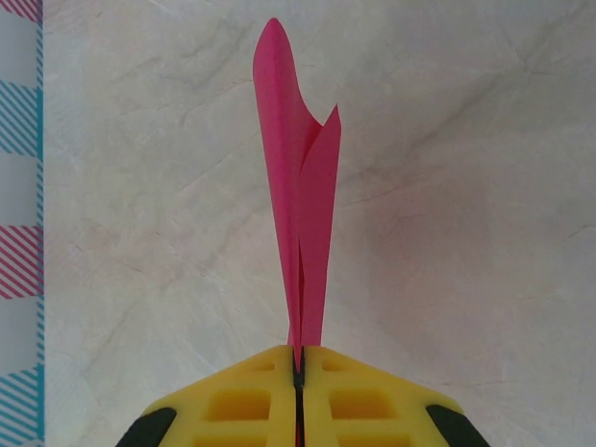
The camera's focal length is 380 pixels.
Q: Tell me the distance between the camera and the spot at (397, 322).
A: 7.1 inches
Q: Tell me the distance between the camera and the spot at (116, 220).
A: 13.0 inches
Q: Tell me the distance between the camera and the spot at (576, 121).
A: 5.5 inches
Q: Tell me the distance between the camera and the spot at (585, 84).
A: 5.5 inches
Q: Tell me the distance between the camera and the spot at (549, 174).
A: 5.7 inches
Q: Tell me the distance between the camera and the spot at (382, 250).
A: 7.3 inches
